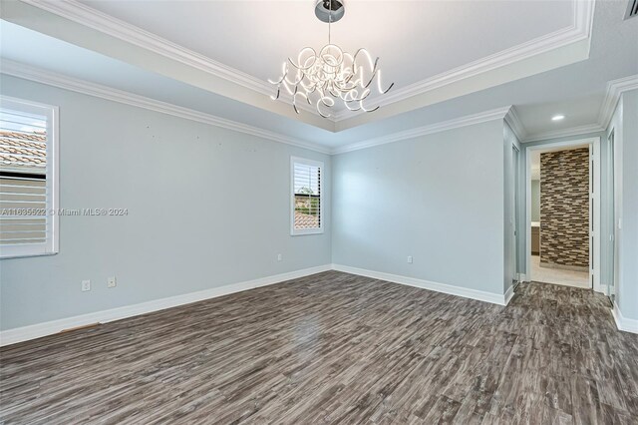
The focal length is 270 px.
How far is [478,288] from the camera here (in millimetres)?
4043

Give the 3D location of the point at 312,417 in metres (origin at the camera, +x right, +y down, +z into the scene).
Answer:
(-0.04, 1.33, 1.74)

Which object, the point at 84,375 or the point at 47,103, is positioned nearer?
the point at 84,375

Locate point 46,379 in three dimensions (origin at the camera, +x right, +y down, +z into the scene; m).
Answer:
(-2.17, 1.33, 2.12)

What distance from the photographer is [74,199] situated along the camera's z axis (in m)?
3.04

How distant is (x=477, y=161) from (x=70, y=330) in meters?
5.69

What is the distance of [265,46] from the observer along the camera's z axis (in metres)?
2.90

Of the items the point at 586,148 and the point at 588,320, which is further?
the point at 586,148

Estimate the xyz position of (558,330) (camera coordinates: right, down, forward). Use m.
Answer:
(2.69, 1.33, 3.00)

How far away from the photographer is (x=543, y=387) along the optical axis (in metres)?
2.04

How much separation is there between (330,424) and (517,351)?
204cm

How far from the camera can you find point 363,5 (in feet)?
7.62

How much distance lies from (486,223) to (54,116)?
222 inches

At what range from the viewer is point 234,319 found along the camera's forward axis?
10.9ft

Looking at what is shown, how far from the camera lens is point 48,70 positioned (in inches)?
111

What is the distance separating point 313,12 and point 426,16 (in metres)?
1.03

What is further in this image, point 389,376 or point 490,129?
point 490,129

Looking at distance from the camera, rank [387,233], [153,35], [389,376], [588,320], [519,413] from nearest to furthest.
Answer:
[519,413]
[389,376]
[153,35]
[588,320]
[387,233]

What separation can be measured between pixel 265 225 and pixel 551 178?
21.8 feet

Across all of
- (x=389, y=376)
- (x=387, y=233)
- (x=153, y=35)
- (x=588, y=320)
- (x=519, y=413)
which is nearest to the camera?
(x=519, y=413)

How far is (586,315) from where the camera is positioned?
342 centimetres

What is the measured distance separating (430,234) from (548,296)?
1976mm

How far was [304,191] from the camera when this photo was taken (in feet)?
18.5
